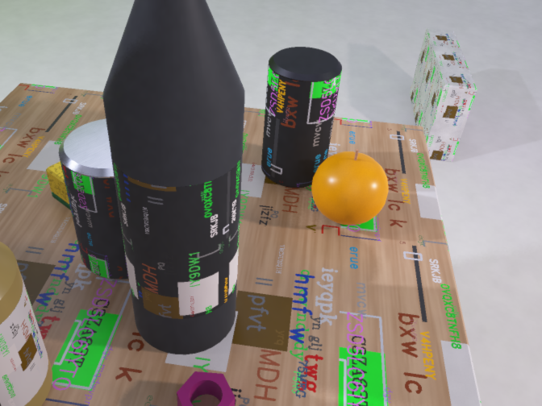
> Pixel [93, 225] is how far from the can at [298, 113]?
8.0 inches
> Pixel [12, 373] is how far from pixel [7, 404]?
1.0 inches
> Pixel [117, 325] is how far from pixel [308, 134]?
9.3 inches
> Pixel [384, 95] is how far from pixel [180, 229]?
74.1 inches
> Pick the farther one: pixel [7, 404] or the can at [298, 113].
the can at [298, 113]
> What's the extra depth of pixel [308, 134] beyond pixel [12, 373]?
7.5 inches
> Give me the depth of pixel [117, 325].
15.4 inches
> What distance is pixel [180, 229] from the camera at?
11.8 inches
